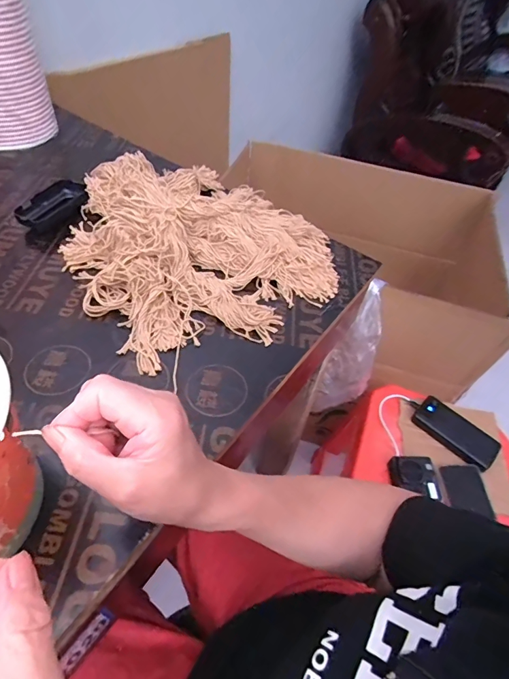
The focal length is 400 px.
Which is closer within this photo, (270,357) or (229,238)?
(270,357)

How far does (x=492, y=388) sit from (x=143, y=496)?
1656 mm

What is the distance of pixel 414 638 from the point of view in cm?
23.3

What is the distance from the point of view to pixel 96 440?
9.53 inches

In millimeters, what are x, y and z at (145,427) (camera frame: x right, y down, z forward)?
(-64, 51, 231)

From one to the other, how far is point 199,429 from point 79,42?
180.3 centimetres

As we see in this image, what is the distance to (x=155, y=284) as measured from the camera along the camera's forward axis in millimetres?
467

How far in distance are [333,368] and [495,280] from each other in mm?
719

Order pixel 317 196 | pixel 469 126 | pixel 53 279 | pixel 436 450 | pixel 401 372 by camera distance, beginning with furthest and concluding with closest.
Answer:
pixel 469 126, pixel 317 196, pixel 401 372, pixel 436 450, pixel 53 279

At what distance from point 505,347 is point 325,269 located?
472mm

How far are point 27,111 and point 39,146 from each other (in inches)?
2.44

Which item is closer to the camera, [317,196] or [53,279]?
[53,279]

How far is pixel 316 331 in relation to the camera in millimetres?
476

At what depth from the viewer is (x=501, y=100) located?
2.085 metres

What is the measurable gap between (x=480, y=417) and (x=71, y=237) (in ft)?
2.656

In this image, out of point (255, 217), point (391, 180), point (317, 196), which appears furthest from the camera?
point (317, 196)

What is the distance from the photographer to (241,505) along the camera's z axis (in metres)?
0.275

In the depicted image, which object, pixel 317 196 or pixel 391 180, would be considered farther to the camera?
pixel 317 196

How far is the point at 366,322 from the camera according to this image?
0.753m

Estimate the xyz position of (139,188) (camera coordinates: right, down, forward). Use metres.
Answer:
(-0.155, -0.205, 0.538)

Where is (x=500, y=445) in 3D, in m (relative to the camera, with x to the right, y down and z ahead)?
(0.468, 0.201, 0.754)

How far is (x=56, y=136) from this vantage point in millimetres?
753

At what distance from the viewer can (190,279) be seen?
493 mm
